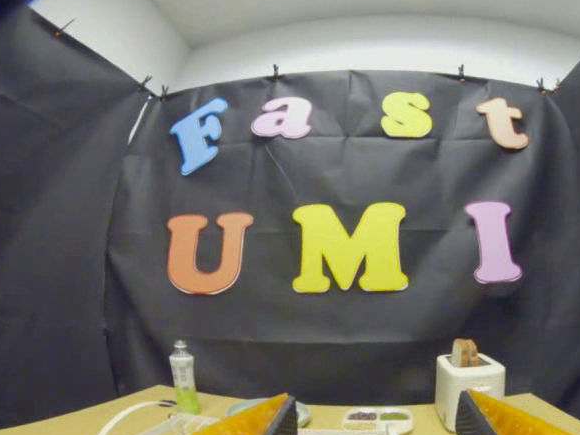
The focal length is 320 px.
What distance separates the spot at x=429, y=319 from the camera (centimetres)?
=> About 78.6cm.
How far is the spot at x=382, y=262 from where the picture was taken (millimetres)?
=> About 884mm.
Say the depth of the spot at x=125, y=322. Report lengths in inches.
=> About 37.6in.
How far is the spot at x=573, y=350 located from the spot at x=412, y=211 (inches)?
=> About 29.1in.
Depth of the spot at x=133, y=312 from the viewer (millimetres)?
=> About 950mm.
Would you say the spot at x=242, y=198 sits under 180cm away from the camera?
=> Yes.
